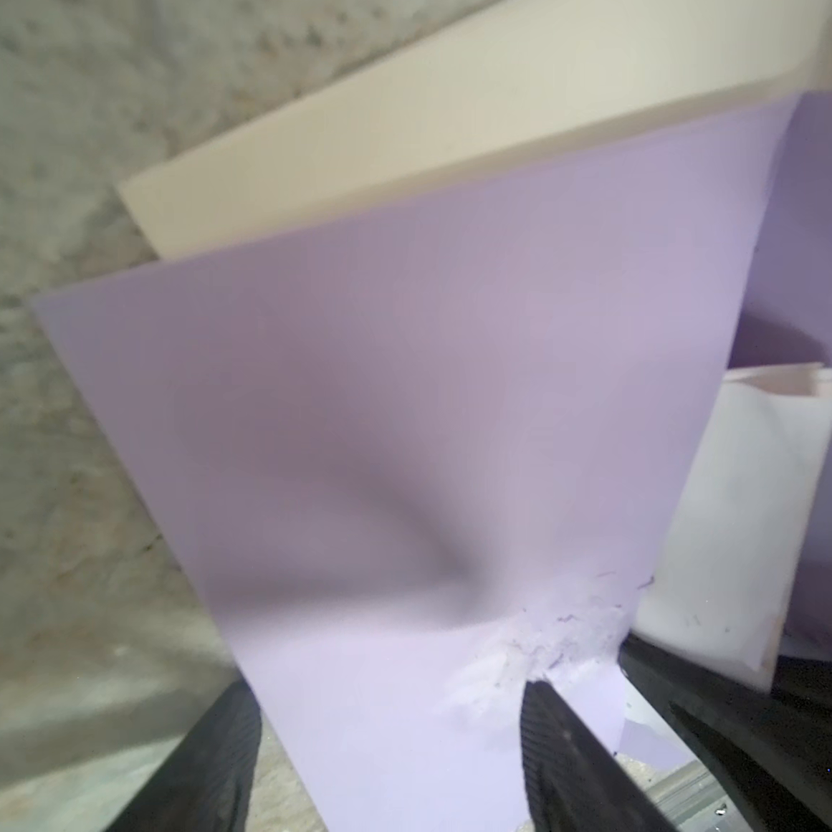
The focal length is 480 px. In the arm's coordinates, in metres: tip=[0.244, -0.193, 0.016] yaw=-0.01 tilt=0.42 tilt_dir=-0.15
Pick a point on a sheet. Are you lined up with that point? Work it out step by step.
Sheet: pixel (351, 481)
Where the gripper would land: (369, 668)
Gap right in the picture: about -0.002 m
Gap up in the picture: about 0.046 m
Picture right, in the arm's axes = (cos(yaw), sin(yaw)) = (cos(-0.01), sin(-0.01)) = (1.000, -0.010)
Picture up, in the arm's axes = (-sin(yaw), cos(yaw)) = (0.010, 1.000)
Move = gap right * picture right + gap up * picture up = -0.002 * (1.000, -0.010) + 0.046 * (0.010, 1.000) = (-0.002, 0.046) m
Goal = tip + move = (0.244, -0.193) + (-0.002, 0.046) = (0.242, -0.147) m
Distance to move = sqrt((-0.002)^2 + 0.046^2) = 0.046 m
Lined up (within 0.02 m)? 0.046 >= 0.02, so no
